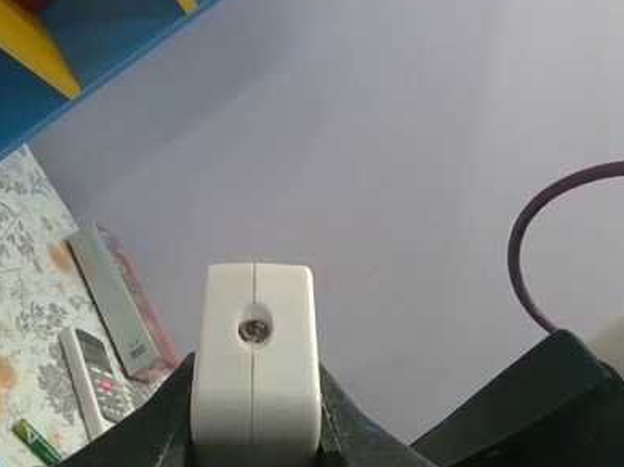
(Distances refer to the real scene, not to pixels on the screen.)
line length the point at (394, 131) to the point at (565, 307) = 12.1 inches.
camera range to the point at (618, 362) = 8.4 inches.
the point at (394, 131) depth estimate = 32.4 inches.
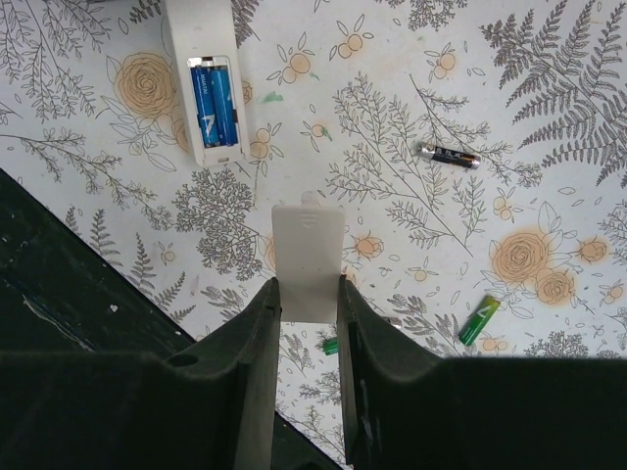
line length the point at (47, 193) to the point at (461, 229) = 11.6 inches.
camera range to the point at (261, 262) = 11.3 inches.
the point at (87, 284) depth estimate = 11.4 inches.
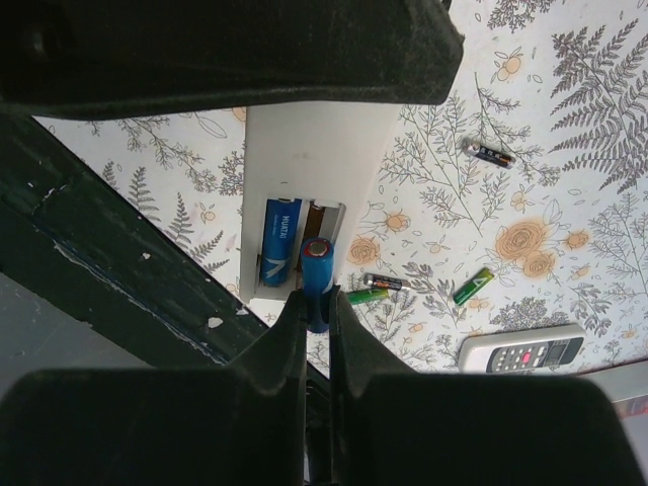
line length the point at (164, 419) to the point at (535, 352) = 18.5 inches.
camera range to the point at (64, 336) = 14.0 inches.
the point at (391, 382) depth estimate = 1.6 inches.
